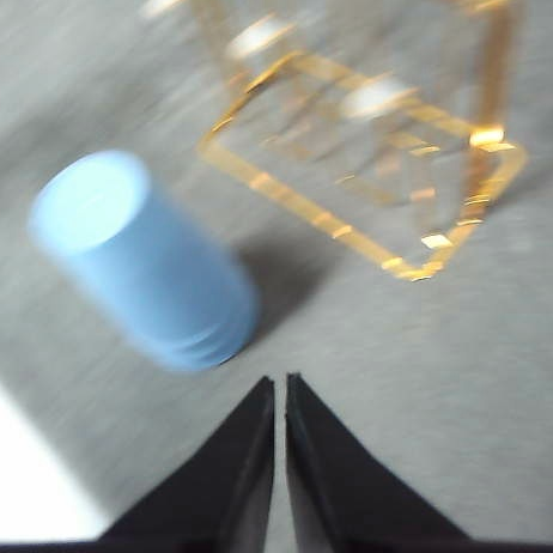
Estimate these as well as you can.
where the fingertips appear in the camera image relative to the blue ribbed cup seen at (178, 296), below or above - below
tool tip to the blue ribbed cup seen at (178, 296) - 188 millimetres
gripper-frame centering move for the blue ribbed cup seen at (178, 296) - left 56 millimetres, down 54 millimetres
